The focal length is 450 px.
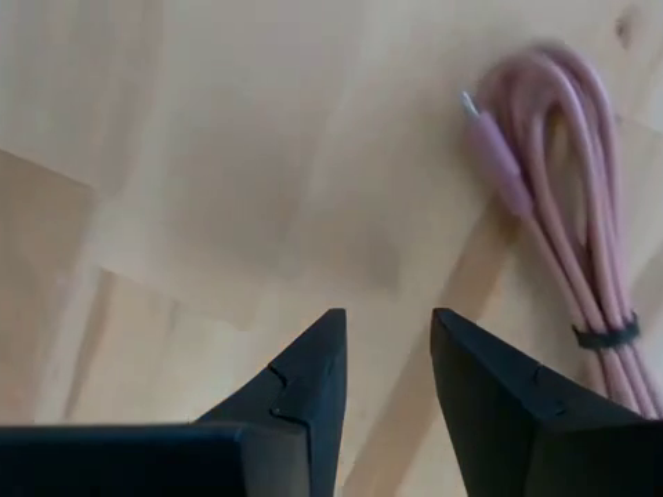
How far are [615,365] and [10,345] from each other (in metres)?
0.179

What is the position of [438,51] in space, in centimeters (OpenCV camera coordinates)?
(2.6, -4.8, 10.7)

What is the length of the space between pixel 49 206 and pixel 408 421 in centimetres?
12.2

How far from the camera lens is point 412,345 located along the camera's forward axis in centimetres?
12.7

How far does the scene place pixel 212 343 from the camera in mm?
135

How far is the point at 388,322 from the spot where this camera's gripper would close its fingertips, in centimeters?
1.8

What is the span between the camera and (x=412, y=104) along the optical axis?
11.1cm

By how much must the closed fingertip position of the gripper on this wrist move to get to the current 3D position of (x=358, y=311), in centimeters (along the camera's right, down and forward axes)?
(-0.8, -0.1, 1.8)

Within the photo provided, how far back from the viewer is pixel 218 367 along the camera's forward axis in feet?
0.450

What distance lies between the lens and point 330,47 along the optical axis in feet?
0.360

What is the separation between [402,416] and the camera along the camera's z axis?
0.133m

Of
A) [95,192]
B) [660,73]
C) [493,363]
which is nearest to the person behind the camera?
[493,363]

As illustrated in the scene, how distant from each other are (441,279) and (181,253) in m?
0.073

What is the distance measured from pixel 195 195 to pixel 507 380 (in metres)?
0.093

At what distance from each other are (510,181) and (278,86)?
62mm

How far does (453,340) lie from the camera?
8.5cm

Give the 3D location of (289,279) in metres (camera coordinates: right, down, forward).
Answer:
(-0.012, 0.009, 0.127)

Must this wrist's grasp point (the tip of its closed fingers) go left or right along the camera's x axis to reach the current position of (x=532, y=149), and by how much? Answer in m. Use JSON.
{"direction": "right", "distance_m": 0.032}

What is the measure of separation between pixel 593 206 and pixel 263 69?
88mm

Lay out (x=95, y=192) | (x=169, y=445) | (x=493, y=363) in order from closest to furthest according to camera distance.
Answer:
(x=169, y=445) < (x=493, y=363) < (x=95, y=192)

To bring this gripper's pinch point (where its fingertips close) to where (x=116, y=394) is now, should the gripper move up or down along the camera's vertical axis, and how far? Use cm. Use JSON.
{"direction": "down", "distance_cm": 2.7}

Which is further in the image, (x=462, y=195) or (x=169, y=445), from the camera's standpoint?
(x=462, y=195)

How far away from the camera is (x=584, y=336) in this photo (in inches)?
4.48

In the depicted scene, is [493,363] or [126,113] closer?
[493,363]

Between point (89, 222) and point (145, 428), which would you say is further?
point (89, 222)

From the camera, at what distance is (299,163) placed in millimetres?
118

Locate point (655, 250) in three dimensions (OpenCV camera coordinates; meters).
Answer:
(0.084, 0.001, 0.111)
